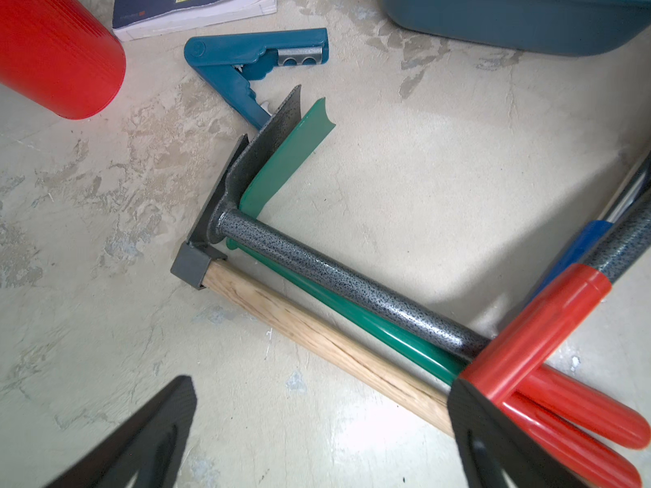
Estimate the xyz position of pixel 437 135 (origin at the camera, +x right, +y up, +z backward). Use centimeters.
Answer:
(10.4, 9.5, -25.3)

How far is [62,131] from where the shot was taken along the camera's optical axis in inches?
11.54

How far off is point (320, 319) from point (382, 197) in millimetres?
116

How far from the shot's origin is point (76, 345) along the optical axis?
0.264 meters

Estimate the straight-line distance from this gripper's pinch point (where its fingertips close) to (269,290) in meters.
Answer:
0.146

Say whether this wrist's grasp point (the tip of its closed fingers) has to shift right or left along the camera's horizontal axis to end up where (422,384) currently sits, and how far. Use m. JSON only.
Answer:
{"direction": "right", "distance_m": 0.076}

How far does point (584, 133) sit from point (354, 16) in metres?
0.240

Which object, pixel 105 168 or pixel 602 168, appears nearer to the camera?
pixel 602 168

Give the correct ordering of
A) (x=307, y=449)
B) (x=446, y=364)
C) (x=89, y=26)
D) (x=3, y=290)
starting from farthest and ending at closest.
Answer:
(x=3, y=290) → (x=89, y=26) → (x=307, y=449) → (x=446, y=364)

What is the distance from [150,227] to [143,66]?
0.169 metres

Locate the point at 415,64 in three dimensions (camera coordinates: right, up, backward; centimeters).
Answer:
(8.8, 16.5, -26.3)

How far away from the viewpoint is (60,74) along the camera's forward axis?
245 mm

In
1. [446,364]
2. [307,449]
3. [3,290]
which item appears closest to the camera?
[446,364]

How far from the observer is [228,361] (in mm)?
247

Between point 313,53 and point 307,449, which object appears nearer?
point 307,449

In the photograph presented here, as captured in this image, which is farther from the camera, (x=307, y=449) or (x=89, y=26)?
(x=89, y=26)

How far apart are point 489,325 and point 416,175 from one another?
136 mm

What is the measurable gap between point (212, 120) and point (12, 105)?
0.243 metres

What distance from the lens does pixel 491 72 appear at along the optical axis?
0.835ft

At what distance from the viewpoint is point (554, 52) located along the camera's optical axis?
0.787 ft

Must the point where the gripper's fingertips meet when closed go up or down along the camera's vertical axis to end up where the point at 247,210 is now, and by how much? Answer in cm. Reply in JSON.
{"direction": "up", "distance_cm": 7.5}

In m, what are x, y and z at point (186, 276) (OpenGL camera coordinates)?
(-0.117, -0.025, -0.230)

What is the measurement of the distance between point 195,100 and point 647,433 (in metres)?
0.451

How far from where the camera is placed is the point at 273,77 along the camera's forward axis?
0.277 m

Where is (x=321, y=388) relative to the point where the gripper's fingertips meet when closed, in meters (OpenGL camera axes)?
(-0.003, -0.067, -0.141)

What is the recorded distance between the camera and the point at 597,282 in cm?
17.5

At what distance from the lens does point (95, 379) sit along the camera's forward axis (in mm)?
258
